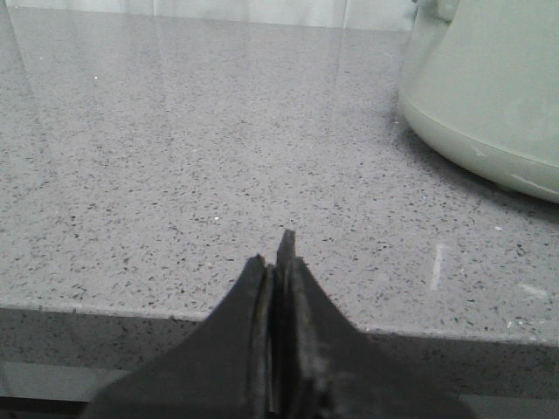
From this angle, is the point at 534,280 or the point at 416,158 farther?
the point at 416,158

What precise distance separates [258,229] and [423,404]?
181 mm

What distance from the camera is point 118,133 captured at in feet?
1.068

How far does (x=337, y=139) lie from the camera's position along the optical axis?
1.105ft

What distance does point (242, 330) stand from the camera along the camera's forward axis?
0.236 feet

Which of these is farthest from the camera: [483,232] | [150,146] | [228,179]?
[150,146]

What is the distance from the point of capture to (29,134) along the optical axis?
315 mm

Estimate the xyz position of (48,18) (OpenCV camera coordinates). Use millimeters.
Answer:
(-354, -262, 659)

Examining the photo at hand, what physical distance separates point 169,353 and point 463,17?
0.832 ft

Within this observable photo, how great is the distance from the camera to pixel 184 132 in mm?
333

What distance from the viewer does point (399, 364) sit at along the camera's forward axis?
0.064m

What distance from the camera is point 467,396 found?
0.612 feet

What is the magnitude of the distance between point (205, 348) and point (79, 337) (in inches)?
5.65

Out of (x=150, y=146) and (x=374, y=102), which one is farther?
(x=374, y=102)

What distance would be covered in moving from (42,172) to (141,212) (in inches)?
3.22

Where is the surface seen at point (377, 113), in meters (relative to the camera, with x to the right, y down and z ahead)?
(0.088, -0.069, 0.388)

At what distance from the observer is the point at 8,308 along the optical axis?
0.177m

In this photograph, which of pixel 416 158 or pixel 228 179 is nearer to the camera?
pixel 228 179

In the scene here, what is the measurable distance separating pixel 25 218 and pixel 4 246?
0.023 meters

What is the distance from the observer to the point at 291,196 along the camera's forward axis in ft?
0.855

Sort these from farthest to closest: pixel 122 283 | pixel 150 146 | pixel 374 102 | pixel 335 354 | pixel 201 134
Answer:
pixel 374 102 → pixel 201 134 → pixel 150 146 → pixel 122 283 → pixel 335 354

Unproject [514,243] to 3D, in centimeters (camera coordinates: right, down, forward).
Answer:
(12.5, 2.9, 23.1)

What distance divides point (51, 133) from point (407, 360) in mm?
284
